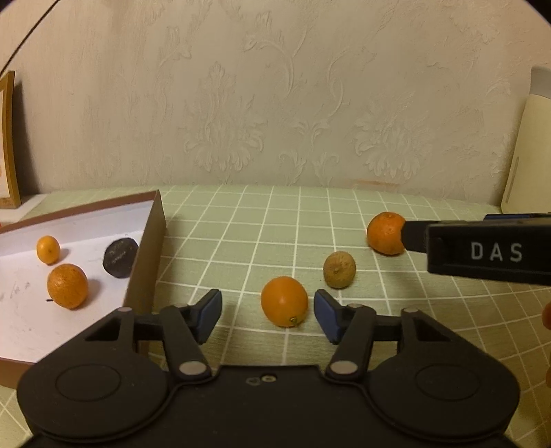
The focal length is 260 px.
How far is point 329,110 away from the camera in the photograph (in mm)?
328

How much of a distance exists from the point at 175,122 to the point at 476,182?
520 mm

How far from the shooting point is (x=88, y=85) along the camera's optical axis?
1.064 ft

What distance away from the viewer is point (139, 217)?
0.26 meters

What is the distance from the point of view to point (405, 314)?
88mm

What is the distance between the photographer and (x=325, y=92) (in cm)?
31.5

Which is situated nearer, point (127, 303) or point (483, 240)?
point (483, 240)

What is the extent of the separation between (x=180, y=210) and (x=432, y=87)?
0.40m

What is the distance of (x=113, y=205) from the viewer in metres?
0.25

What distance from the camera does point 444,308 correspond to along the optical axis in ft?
0.55

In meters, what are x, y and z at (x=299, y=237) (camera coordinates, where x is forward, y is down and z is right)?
(0.259, 0.004, 0.029)

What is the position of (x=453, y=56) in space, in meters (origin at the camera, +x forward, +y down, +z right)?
(0.241, -0.269, 0.275)

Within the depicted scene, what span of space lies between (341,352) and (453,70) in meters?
0.42

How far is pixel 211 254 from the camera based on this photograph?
0.24 meters

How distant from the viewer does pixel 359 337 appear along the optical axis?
75 mm

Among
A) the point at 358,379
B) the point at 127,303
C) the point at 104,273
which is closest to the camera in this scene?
the point at 358,379

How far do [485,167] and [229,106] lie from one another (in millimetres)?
442

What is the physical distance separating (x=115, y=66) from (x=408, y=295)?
519 millimetres

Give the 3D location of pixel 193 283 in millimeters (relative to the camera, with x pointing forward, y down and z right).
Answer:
(204, 42, -65)

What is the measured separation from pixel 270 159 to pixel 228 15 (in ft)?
0.78

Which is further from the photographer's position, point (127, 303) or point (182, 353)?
point (127, 303)

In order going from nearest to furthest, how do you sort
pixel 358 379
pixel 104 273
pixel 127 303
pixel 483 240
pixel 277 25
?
pixel 358 379, pixel 483 240, pixel 127 303, pixel 104 273, pixel 277 25

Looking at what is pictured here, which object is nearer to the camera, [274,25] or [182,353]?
[182,353]
